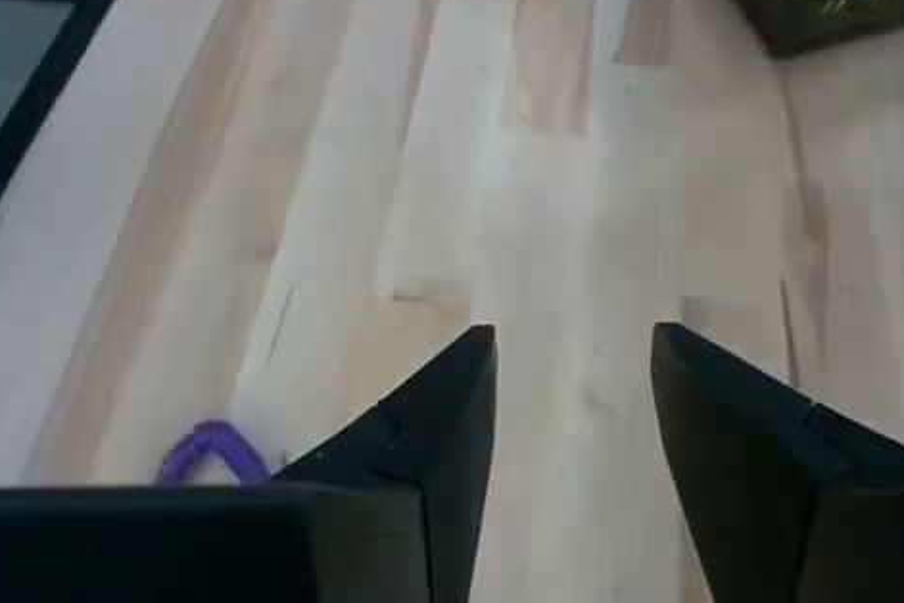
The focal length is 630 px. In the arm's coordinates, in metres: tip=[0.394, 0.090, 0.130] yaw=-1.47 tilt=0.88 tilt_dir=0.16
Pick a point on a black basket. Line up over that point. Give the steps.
Black basket: pixel (880, 8)
Where the gripper would land: (585, 491)
Error right in the image: about 0.153 m
Error up in the image: about 0.217 m
Image right, in the arm's axes = (cos(yaw), sin(yaw)) = (cos(-1.47), sin(-1.47)) = (0.101, -0.995)
Image up, in the arm's axes = (-sin(yaw), cos(yaw)) = (0.995, 0.101)
Move = error right * image right + error up * image up = 0.153 * (0.101, -0.995) + 0.217 * (0.995, 0.101) = (0.231, -0.130) m
New position = tip + move = (0.394, 0.090) + (0.231, -0.130) = (0.625, -0.040) m
Distance to move = sqrt(0.231^2 + (-0.130)^2) = 0.265 m
Already lined up (within 0.02 m)? 0.265 >= 0.02, so no
